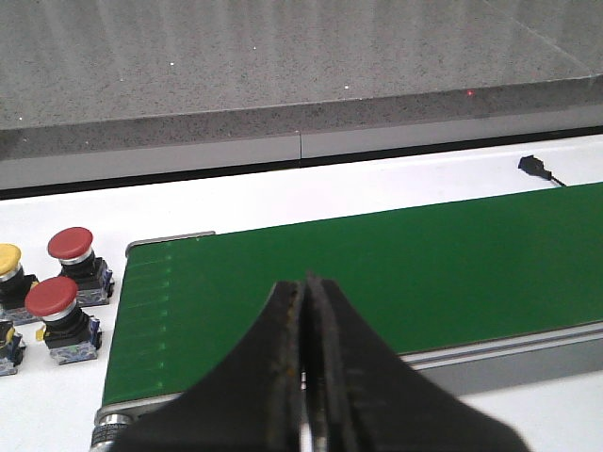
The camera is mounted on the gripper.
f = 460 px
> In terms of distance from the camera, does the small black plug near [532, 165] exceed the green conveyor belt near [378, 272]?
Yes
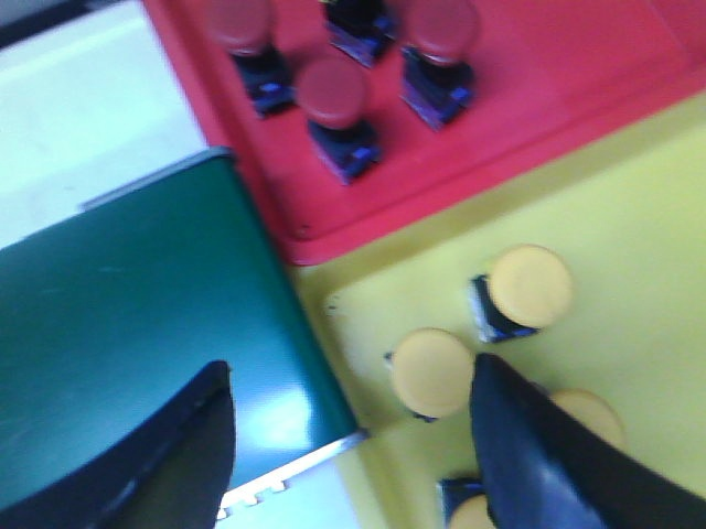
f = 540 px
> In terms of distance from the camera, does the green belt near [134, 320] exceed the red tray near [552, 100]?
No
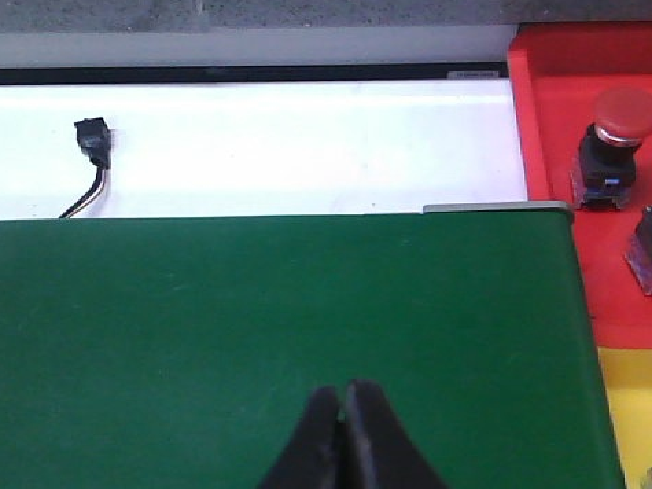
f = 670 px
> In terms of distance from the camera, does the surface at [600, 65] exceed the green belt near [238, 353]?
Yes
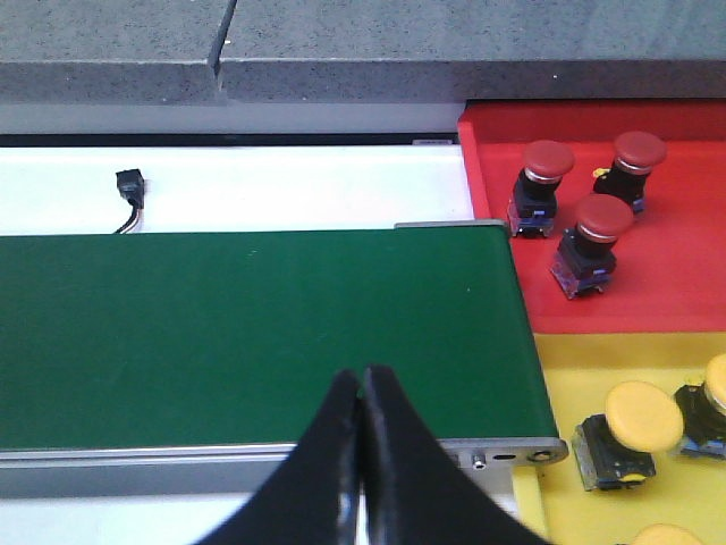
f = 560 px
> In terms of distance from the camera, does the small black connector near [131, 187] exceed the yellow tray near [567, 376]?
Yes
